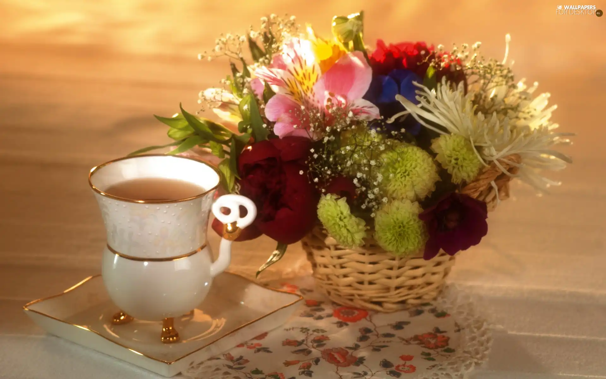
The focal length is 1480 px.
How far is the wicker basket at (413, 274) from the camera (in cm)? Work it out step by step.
Endpoints: (300, 242), (519, 162)
Actual span ≈ 15.7 cm
Apparent span = √((519 − 300)² + (242 − 162)²) = 233 px
Depth = focal length × actual span / apparent span = 1480 × 15.7 / 233 = 99.7 cm
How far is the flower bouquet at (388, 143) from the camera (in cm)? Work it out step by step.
Endpoints: (201, 55), (435, 298)
Actual span ≈ 22.0 cm
Apparent span = √((435 − 201)² + (298 − 55)²) = 337 px
Depth = focal length × actual span / apparent span = 1480 × 22.0 / 337 = 96.6 cm
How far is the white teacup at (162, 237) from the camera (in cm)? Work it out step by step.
Endpoints: (172, 155), (172, 342)
Actual span ≈ 11.8 cm
Apparent span = 342 − 155 = 187 px
Depth = focal length × actual span / apparent span = 1480 × 11.8 / 187 = 93.4 cm
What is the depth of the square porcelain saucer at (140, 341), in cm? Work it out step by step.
Endpoints: (24, 308), (300, 304)
Actual span ≈ 18.1 cm
Apparent span = √((300 − 24)² + (308 − 304)²) = 276 px
Depth = focal length × actual span / apparent span = 1480 × 18.1 / 276 = 97.1 cm
